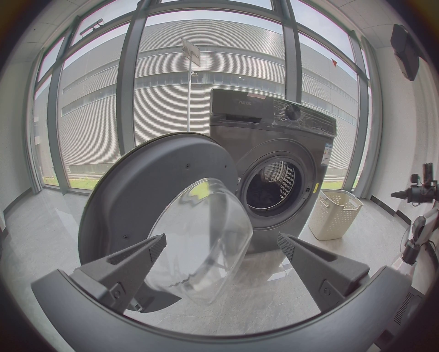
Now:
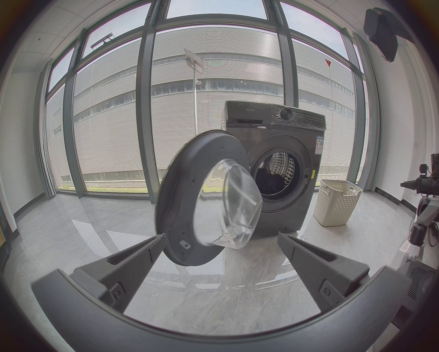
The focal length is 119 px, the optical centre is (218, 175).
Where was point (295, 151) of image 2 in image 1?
[299, 161]
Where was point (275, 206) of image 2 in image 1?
[268, 222]
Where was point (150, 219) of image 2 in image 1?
hidden
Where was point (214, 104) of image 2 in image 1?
[206, 96]
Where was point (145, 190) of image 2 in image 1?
hidden
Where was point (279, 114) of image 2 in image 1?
[283, 112]
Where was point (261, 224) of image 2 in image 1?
[251, 241]
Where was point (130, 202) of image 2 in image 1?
hidden
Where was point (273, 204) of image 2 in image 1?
[266, 221]
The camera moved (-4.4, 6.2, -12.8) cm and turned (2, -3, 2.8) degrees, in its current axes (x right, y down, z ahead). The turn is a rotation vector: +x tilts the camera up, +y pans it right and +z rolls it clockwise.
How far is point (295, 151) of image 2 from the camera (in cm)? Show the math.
In image 1: (299, 161)
Lens distortion: too large to triangulate
Depth ≈ 55.7 cm
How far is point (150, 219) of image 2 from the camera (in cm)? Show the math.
In image 1: hidden, so can't triangulate
Depth ≈ 94.8 cm
